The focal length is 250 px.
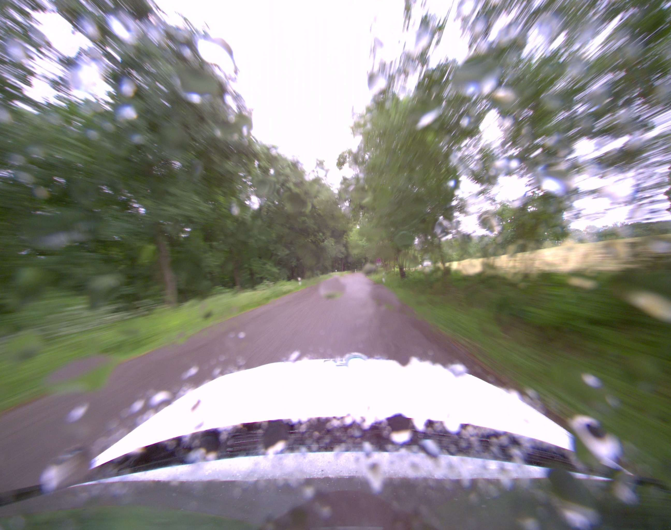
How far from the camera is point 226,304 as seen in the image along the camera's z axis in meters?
9.70

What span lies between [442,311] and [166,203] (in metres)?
12.2

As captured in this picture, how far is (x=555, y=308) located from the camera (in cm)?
482

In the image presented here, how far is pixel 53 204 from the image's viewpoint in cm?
2058

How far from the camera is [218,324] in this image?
24.3ft

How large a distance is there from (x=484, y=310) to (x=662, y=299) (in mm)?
3286

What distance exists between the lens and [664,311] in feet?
13.3

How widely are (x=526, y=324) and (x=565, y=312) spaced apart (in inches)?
37.5

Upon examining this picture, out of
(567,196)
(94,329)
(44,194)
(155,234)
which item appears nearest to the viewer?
(94,329)

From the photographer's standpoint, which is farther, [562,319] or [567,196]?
[567,196]

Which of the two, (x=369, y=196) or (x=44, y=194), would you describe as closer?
(x=369, y=196)

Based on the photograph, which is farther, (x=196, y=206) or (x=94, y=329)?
(x=196, y=206)

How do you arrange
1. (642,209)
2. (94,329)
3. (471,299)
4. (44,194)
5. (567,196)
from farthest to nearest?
(44,194) → (567,196) → (471,299) → (94,329) → (642,209)

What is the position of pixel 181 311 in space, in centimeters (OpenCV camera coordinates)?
(-575, 172, 909)

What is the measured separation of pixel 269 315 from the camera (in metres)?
8.15

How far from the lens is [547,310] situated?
4.91m

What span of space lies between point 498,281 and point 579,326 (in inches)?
268

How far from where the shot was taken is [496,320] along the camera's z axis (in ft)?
21.1

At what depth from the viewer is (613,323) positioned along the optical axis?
3943 millimetres

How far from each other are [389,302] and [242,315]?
566 cm

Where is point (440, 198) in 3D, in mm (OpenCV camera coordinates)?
(3738, -2397, 9305)

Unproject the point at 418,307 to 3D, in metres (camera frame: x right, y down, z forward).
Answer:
(2.67, 1.50, 8.60)

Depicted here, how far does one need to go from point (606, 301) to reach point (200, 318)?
10.00 metres
